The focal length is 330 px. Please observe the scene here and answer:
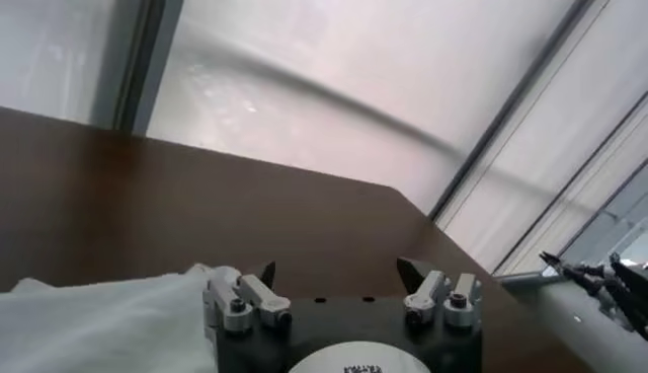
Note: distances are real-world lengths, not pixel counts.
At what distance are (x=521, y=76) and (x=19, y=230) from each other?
4.660ft

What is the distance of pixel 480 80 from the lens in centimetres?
112.4

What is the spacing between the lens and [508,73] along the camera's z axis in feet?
3.83

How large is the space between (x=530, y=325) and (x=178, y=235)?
65.7 cm

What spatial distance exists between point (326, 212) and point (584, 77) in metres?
1.42

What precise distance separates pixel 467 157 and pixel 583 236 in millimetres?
1787

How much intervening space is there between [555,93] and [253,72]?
1.27 metres

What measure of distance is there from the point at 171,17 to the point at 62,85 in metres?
0.22

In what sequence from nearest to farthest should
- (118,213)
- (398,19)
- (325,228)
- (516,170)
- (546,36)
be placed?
(118,213), (325,228), (398,19), (546,36), (516,170)

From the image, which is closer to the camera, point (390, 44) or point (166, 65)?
point (166, 65)

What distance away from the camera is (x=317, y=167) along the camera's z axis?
0.95 m

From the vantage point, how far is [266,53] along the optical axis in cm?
72.7

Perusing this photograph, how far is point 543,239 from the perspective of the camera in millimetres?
2115

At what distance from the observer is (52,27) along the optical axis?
530 millimetres

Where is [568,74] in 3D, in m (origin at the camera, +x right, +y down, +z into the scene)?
(0.975, -0.454, 1.322)

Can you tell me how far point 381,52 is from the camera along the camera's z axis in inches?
34.39

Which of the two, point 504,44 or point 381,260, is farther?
point 504,44

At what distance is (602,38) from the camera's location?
130.3 centimetres

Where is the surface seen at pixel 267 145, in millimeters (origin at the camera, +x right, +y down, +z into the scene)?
(-146, -106, 841)

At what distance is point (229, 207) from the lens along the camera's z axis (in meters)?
0.50

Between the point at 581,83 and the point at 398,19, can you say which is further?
the point at 581,83

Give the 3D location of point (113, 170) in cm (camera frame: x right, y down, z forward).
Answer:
(-28.4, -2.3, 44.3)

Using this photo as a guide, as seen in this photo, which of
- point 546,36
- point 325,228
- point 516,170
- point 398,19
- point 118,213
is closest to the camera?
point 118,213
